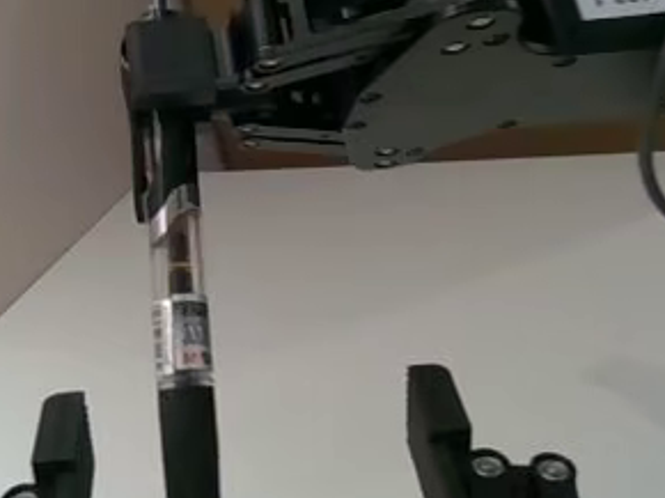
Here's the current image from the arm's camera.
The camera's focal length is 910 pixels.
Distance of the spot at pixel 37,14 from the lens, in mm? Format: JSON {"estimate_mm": 717}
does the camera sit more than 1000 mm from the spot at pixel 280,292
Format: JSON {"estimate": false}
i need the depth for the spot at pixel 448,19
[mm] Format: JSON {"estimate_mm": 173}
Find the distance between the spot at pixel 448,19 and the spot at pixel 37,14. [mm] Format: JSON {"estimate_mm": 625}
Depth reading at the spot at pixel 218,53, in mm? Format: JSON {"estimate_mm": 196}
Tell me which of the spot at pixel 620,14 and the spot at pixel 30,388 sits nearer to the lens. Format: JSON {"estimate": "spot at pixel 620,14"}
